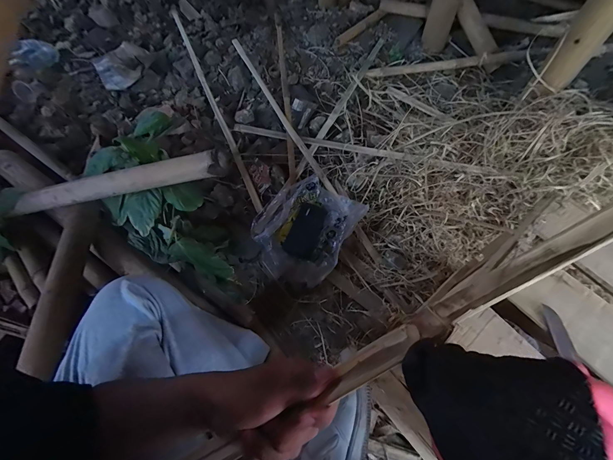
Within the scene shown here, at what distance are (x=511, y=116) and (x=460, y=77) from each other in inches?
13.96

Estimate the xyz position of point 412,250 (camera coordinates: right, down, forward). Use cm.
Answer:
(28.7, 5.5, 76.8)

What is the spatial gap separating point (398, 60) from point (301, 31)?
1.352 feet

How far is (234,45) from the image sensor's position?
111.3 cm

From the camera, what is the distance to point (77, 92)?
100.5 cm

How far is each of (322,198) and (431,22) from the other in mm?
829

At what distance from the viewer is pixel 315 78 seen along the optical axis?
108.5 centimetres

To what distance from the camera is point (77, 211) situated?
74.4 cm

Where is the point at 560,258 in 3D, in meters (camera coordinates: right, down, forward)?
(0.201, 0.023, 0.225)

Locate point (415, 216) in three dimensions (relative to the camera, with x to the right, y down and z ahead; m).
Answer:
(0.311, -0.039, 0.811)

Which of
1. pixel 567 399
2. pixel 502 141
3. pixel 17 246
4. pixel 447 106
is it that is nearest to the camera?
pixel 567 399

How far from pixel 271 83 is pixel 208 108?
253mm

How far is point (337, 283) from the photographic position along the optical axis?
745 mm

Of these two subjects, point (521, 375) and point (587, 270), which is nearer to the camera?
point (521, 375)

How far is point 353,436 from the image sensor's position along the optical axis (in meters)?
0.444

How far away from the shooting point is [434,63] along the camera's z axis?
109.8 cm

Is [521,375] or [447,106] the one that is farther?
[447,106]

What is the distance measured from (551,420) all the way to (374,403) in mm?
551

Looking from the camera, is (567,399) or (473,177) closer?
(567,399)

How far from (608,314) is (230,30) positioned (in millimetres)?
1453

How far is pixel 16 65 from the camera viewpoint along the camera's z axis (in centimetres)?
116.6

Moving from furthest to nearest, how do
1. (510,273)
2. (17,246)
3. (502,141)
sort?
(502,141)
(17,246)
(510,273)

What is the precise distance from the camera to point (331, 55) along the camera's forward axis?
1.128 meters
